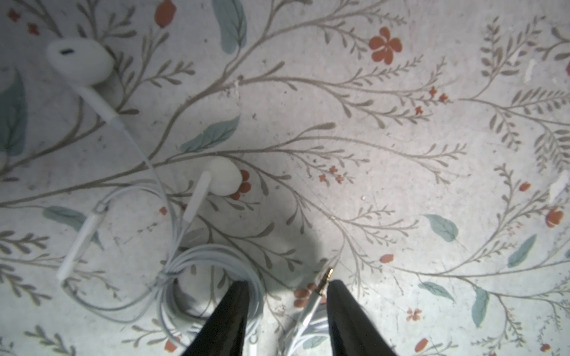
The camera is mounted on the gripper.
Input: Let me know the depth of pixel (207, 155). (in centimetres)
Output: 8.8 centimetres, roughly.
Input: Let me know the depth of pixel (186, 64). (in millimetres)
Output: The depth is 80 millimetres.
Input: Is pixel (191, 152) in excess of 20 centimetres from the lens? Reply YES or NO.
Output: NO
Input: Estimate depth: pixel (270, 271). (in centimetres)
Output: 10.4 centimetres from the camera.
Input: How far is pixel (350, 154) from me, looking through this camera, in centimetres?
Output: 9.6 centimetres, roughly.
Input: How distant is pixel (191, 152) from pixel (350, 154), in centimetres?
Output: It comes to 7.3 centimetres.
